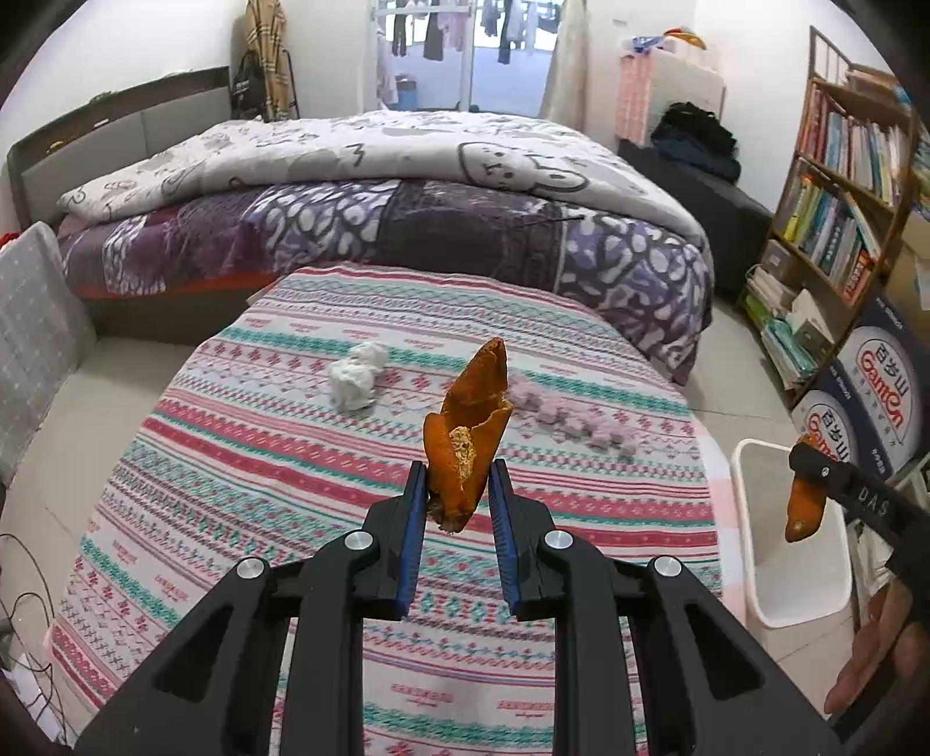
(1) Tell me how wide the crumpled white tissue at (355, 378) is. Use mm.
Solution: approx. 52 mm
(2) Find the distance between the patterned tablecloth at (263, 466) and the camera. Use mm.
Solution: approx. 270 mm
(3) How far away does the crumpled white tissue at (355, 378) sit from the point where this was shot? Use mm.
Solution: approx. 305 mm
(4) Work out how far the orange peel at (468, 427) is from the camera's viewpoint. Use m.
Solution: approx. 0.117 m
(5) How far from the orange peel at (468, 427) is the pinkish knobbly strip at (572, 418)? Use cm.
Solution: approx. 22.1 cm
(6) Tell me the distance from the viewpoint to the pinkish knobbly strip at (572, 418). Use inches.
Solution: approx. 12.4 in
